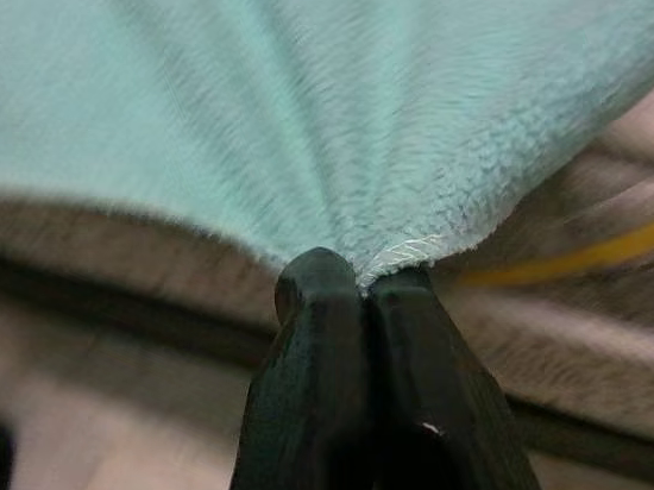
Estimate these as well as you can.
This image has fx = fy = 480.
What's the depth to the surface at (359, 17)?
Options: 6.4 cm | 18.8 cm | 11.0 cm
11.0 cm
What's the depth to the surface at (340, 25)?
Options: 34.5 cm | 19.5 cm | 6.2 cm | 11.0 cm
11.0 cm
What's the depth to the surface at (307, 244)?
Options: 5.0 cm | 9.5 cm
9.5 cm
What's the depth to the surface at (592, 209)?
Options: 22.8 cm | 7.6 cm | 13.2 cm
13.2 cm
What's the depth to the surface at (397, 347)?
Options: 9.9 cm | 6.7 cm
6.7 cm
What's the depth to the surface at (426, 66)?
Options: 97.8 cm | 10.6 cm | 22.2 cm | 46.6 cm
10.6 cm
